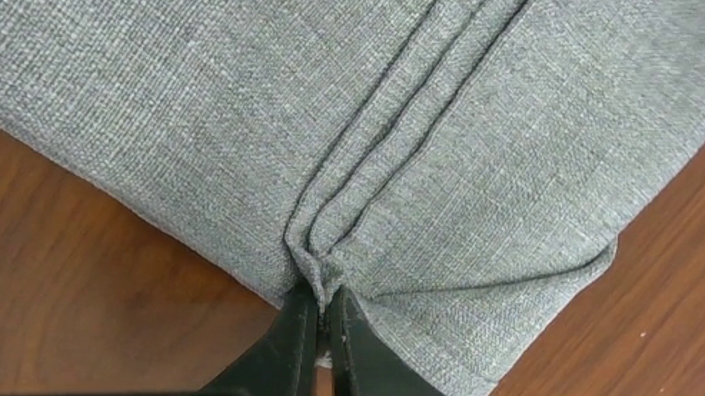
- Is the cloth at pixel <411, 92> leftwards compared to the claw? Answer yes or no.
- No
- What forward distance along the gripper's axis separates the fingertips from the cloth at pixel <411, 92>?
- 1.1 in.
